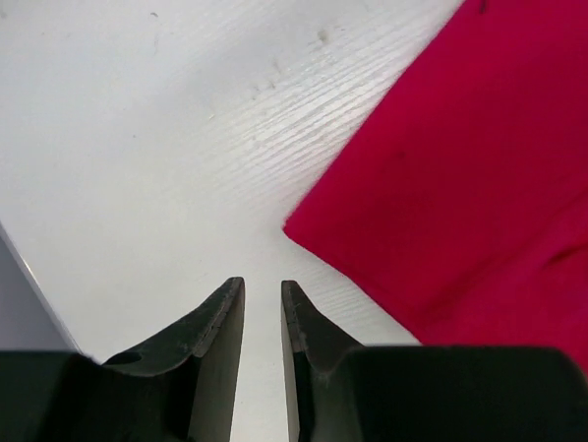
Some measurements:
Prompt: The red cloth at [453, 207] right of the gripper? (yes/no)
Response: yes

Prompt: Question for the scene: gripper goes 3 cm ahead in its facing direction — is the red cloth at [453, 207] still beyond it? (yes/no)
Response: yes

